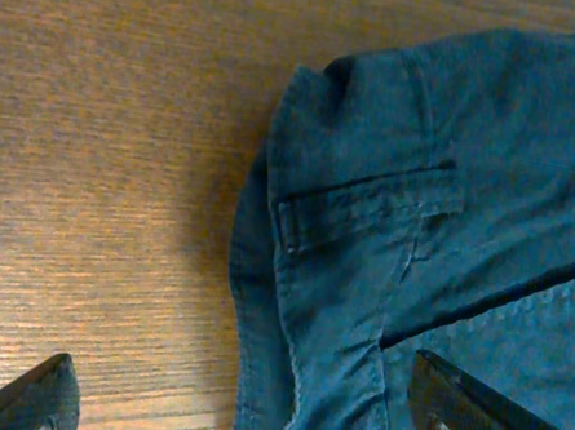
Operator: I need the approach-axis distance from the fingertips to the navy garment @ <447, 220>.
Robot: ~0.073 m
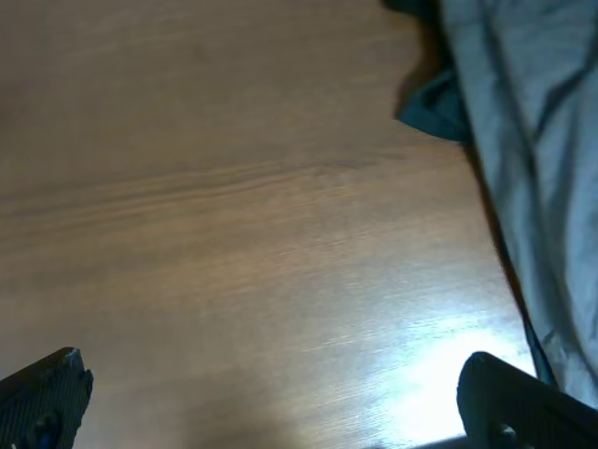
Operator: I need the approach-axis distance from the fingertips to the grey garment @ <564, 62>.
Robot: ~0.341 m
